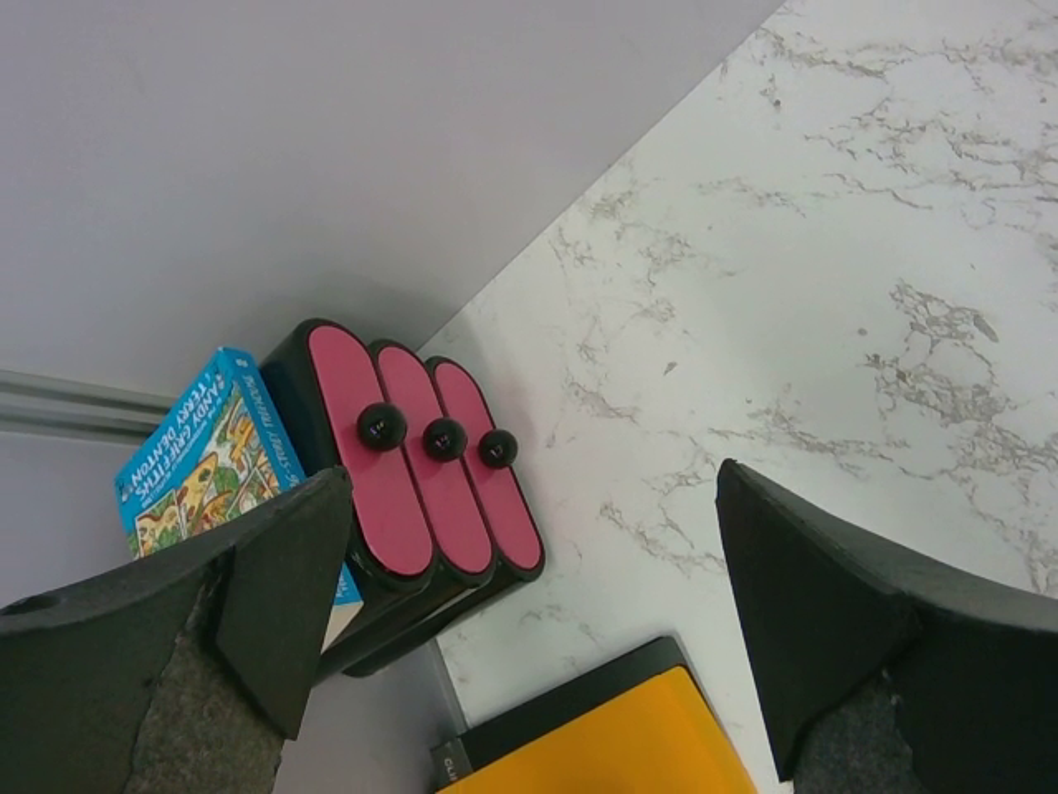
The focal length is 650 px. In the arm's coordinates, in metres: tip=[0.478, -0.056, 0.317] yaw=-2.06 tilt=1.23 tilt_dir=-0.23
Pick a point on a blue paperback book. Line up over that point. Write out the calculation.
Blue paperback book: pixel (219, 455)
Spot straight below the gripper: (830, 536)
Offset right in the picture: about -0.295 m
Offset up in the picture: about 0.047 m
Picture right, in the arm's axes = (cos(yaw), sin(yaw)) = (cos(-2.06), sin(-2.06)) = (-0.470, -0.883)
Picture up, in the arm's axes = (-sin(yaw), cos(yaw)) = (0.883, -0.470)
Move = offset right * picture right + offset up * picture up = -0.295 * (-0.470, -0.883) + 0.047 * (0.883, -0.470) = (0.180, 0.238) m
Target = tip + move = (0.478, -0.056) + (0.180, 0.238) = (0.658, 0.182) m
Length of the move = sqrt(0.180^2 + 0.238^2) = 0.298 m
Lined up before the move (within 0.02 m)? 0.298 >= 0.02, so no
